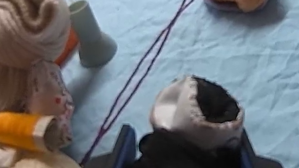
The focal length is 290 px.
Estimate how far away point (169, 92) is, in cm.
11.7
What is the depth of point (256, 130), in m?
0.153
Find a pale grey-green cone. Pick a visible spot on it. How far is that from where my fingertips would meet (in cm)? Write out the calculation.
Where the fingertips would meet: pixel (184, 147), depth ≈ 12.9 cm
Pale grey-green cone: pixel (91, 37), depth ≈ 21.3 cm
Forward = object depth - fingertip depth = 21.3 - 12.9 = 8.4 cm
Right of the fingertips ≈ -7.0 cm
Down from the fingertips ≈ -6.0 cm
Straight-line distance = sqrt(forward^2 + right^2 + down^2) = sqrt(8.4^2 + (-7.0)^2 + (-6.0)^2) = 12.5 cm
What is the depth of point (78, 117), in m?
0.188
